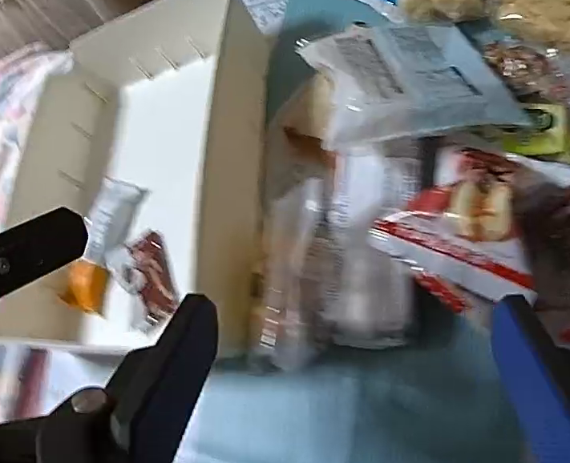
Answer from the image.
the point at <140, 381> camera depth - 0.091 m
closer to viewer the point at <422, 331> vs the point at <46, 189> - The point at <422, 331>
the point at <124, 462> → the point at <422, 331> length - 0.271 m
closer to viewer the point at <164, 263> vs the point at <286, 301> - The point at <286, 301>
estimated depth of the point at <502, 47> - 0.336 m
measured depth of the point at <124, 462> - 0.075 m
